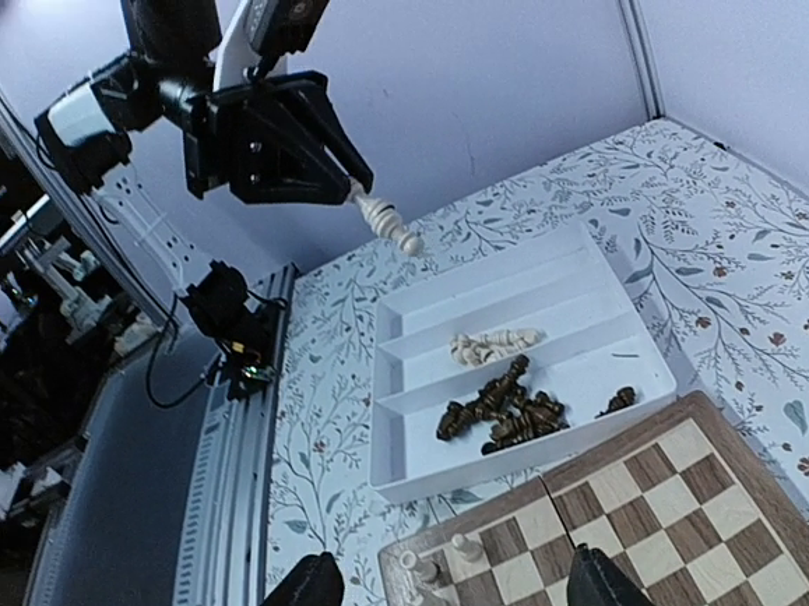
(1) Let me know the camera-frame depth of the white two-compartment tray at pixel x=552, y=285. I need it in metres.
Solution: About 0.484 metres from the camera.
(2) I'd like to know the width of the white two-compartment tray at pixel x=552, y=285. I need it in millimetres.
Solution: Maybe 268 millimetres.
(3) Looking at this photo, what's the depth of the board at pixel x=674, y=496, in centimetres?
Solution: Around 28.7 centimetres.
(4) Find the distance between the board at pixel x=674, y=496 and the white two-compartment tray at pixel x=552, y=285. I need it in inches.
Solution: I get 10.2 inches.
